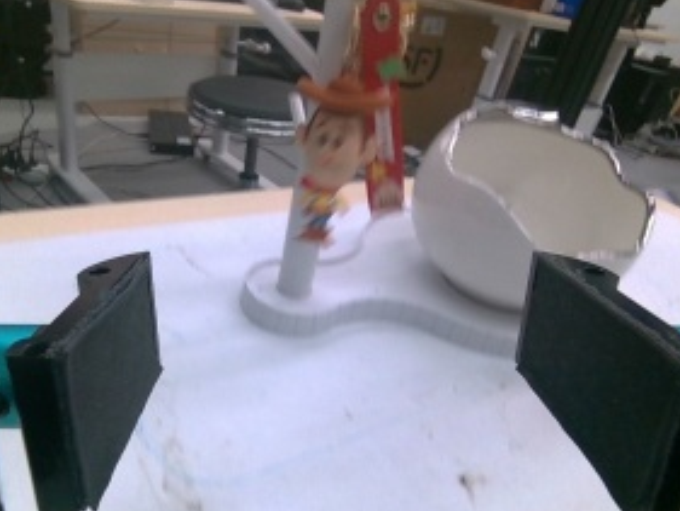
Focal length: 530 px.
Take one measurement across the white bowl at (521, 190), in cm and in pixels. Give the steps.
Real size ≈ 12.2 cm
Edge pixels: (427, 157), (623, 268)
Size in the image = sqrt((623 - 427)^2 + (268 - 157)^2) = 225 px
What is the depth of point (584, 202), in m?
0.341
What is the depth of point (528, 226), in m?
0.363
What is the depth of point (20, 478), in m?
0.193
